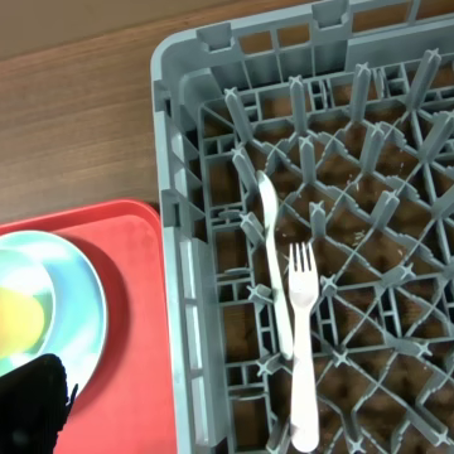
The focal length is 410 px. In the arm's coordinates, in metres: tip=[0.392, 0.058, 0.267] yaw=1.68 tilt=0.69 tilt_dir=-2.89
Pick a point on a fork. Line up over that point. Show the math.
Fork: pixel (300, 341)
Where the gripper would land: (299, 345)
Offset right in the picture: about 0.001 m
Offset up in the picture: about 0.003 m
Picture right, in the arm's axes = (cos(yaw), sin(yaw)) = (cos(1.68), sin(1.68)) = (-0.109, 0.994)
Picture up, in the arm's axes = (-sin(yaw), cos(yaw)) = (-0.994, -0.109)
Move = offset right * picture right + offset up * picture up = 0.001 * (-0.109, 0.994) + 0.003 * (-0.994, -0.109) = (-0.003, 0.001) m
Target = tip + move = (0.392, 0.058) + (-0.003, 0.001) = (0.389, 0.059) m
Length of the move = sqrt((-0.003)^2 + 0.001^2) = 0.003 m
Already lined up (within 0.02 m)? 0.003 < 0.02, so yes
